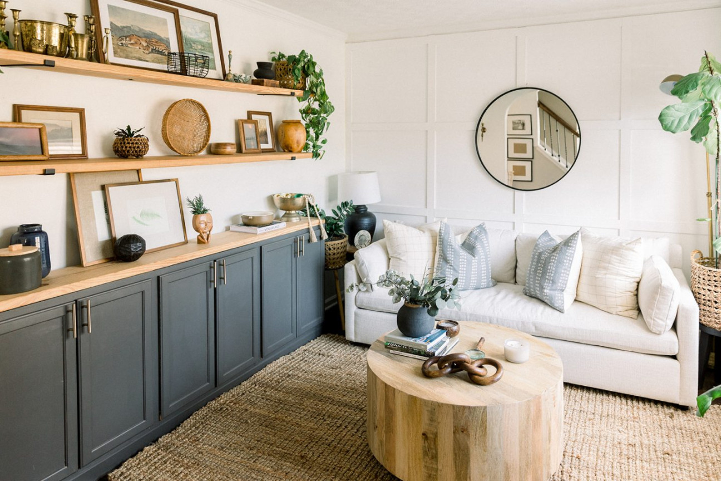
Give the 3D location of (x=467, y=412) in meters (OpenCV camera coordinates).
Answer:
(0.42, 0.67, 2.20)

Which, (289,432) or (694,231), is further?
(694,231)

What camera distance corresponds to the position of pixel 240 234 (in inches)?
139

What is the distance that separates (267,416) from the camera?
3.04 metres

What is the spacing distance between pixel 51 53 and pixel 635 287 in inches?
129

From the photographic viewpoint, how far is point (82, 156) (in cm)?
273

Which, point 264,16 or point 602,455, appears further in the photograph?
point 264,16

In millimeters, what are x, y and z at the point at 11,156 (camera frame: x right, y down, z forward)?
(-1434, -345, 2301)

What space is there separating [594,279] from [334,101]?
2665mm

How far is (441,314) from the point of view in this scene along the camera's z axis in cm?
366

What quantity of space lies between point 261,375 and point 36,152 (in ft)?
6.02

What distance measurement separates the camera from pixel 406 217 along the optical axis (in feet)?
16.1

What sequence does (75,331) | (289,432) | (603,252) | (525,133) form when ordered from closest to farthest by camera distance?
(75,331), (289,432), (603,252), (525,133)

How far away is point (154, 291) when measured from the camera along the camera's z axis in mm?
2752

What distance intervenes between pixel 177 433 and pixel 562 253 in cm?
248

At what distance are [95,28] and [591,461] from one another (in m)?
3.15

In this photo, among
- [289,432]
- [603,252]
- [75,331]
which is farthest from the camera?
[603,252]

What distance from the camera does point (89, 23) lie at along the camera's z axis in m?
2.61

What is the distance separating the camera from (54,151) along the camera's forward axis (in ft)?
8.53

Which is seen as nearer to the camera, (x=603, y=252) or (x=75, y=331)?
(x=75, y=331)

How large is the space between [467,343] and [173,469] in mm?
1521

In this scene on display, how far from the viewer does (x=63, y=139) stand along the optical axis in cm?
264

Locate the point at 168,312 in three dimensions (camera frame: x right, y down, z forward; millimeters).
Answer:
(-976, 363, 2838)
